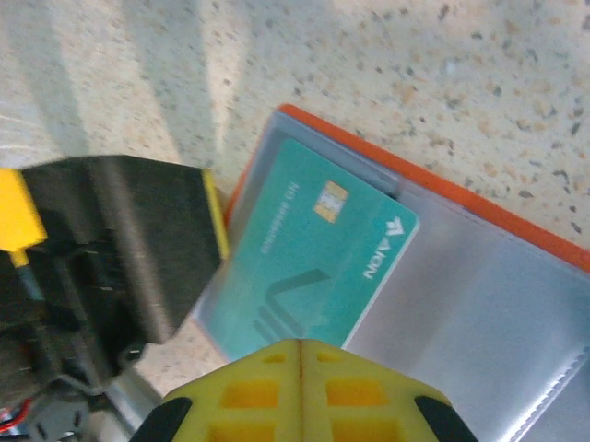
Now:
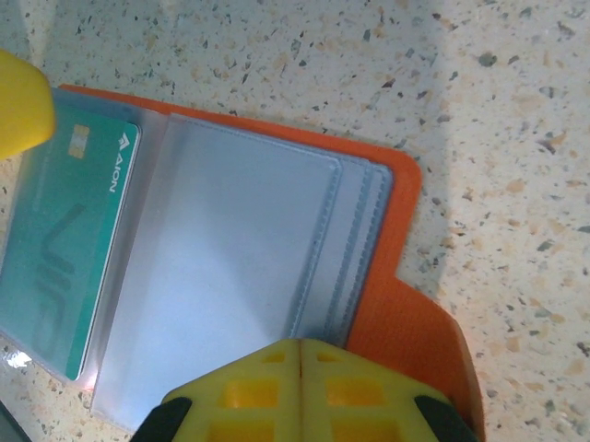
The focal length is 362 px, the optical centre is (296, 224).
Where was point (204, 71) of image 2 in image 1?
[500, 124]
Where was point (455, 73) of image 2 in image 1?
out of view
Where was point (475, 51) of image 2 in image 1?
out of view
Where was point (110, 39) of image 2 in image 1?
[343, 96]
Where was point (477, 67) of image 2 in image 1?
out of view
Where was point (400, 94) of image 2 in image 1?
out of view
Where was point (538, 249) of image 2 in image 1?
out of view
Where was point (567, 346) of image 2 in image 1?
out of view
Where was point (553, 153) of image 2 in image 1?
out of view
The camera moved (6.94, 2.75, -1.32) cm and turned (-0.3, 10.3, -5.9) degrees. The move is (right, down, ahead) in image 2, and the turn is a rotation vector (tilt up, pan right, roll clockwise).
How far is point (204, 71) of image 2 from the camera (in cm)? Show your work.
Match in image 1: (500, 124)
Lens distortion: small
Without the rotation = (500, 124) rotated by (0.3, -10.3, 5.9) degrees = (430, 147)
Disparity in x = 430 - 204 = 226 px
Pixels from centre = 430 - 296 = 134 px
Depth = (focal length * move right - pixels from centre * move ahead) / disparity = (362 * 6.94 - 134 * (-1.32)) / 226 = (2512.28 - (-176.88)) / 226 = 2689.16 / 226 = 11.9 cm
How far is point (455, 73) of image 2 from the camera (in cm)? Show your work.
Match in image 1: out of view, so can't triangulate
Estimated depth ~ 8.7 cm
